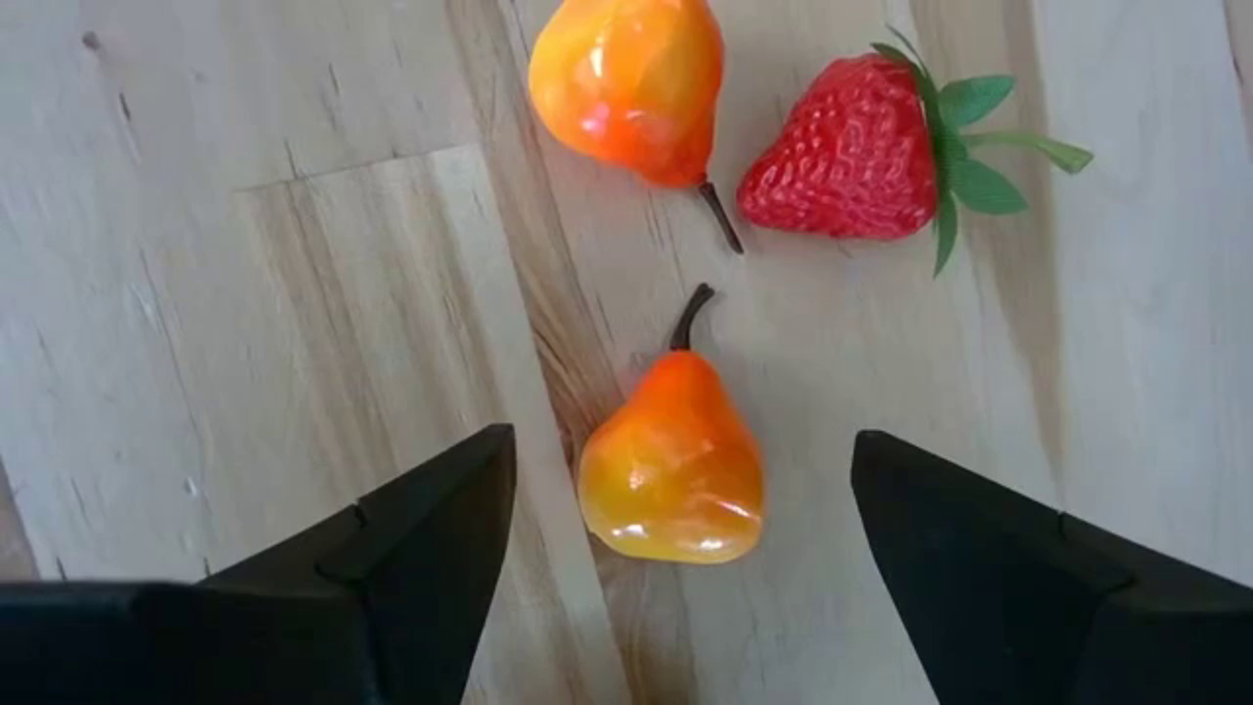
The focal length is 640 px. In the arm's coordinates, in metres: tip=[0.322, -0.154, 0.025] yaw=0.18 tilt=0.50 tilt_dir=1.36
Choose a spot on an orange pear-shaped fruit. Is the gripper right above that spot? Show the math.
Orange pear-shaped fruit: pixel (670, 461)
Spot straight below the gripper: (689, 468)
Error right in the image ≈ -0.007 m
Error up in the image ≈ 0.002 m
Image right, in the arm's axes = (cos(yaw), sin(yaw)) = (cos(0.18), sin(0.18)) = (0.984, 0.179)
Image up, in the arm's axes = (-sin(yaw), cos(yaw)) = (-0.179, 0.984)
Move = error right × image right + error up × image up = -0.007 × (0.984, 0.179) + 0.002 × (-0.179, 0.984) = (-0.007, 0.001) m
New position = tip + move = (0.322, -0.154) + (-0.007, 0.001) = (0.315, -0.153) m
Length of the move = √((-0.007)² + 0.001²) = 0.007 m
Lined up (within 0.02 m)? 0.007 < 0.02, so yes
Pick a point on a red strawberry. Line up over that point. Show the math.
Red strawberry: pixel (852, 157)
Spot straight below the gripper: (689, 468)
Error right in the image ≈ 0.023 m
Error up in the image ≈ 0.051 m
Image right, in the arm's axes = (cos(yaw), sin(yaw)) = (cos(0.18), sin(0.18)) = (0.984, 0.179)
Image up, in the arm's axes = (-sin(yaw), cos(yaw)) = (-0.179, 0.984)
Move = error right × image right + error up × image up = 0.023 × (0.984, 0.179) + 0.051 × (-0.179, 0.984) = (0.014, 0.054) m
New position = tip + move = (0.322, -0.154) + (0.014, 0.054) = (0.336, -0.100) m
Length of the move = √(0.014² + 0.054²) = 0.056 m
Lined up before moving (within 0.02 m)? 0.056 ≥ 0.02, so no
